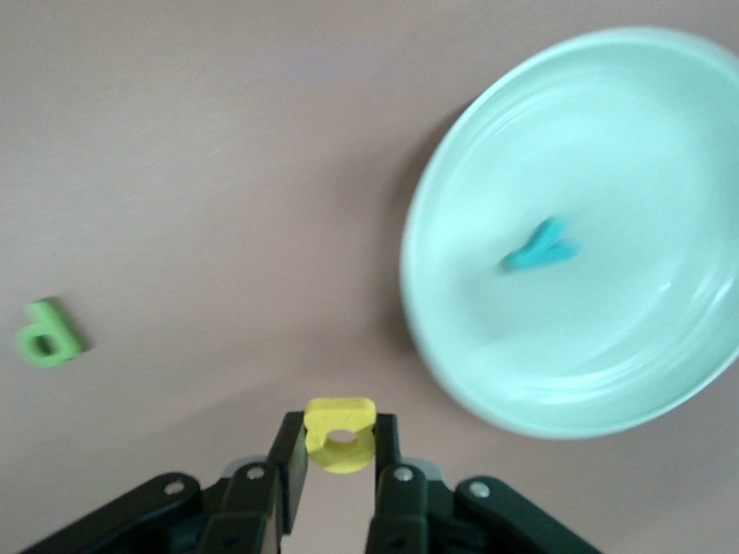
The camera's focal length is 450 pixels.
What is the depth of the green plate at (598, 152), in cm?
22.4
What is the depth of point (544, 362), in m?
0.253
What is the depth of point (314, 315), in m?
0.238
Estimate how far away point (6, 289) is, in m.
0.220
